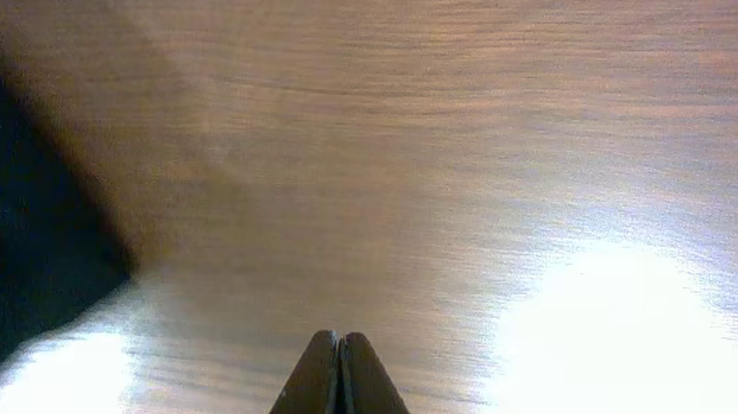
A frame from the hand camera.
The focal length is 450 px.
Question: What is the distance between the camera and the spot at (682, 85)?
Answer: The camera is 21.2 cm from the spot at (682, 85).

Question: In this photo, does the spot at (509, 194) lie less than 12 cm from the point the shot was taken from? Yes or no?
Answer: No

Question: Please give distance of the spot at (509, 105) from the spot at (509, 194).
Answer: Looks like 4.5 cm.

